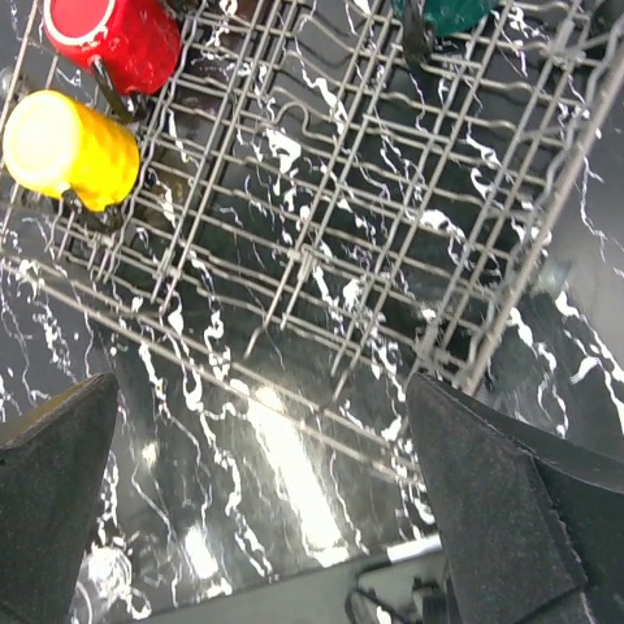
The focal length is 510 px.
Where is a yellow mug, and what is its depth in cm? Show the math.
Pixel: (63, 146)
Endpoints: (53, 197), (88, 108)
Span in pixels = sqrt((88 - 53)**2 + (197 - 108)**2) = 96 px
True span ~ 8.0 cm
Distance = focal length * true span / span in pixels = 510 * 8.0 / 96 = 42.5 cm
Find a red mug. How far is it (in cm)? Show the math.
Pixel: (126, 39)
Endpoints: (55, 47), (180, 47)
Span in pixels = 180 - 55 = 125 px
True span ~ 11.0 cm
Distance = focal length * true span / span in pixels = 510 * 11.0 / 125 = 44.9 cm
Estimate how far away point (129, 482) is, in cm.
51.4
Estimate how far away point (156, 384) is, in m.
0.50
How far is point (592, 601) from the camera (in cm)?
6.8
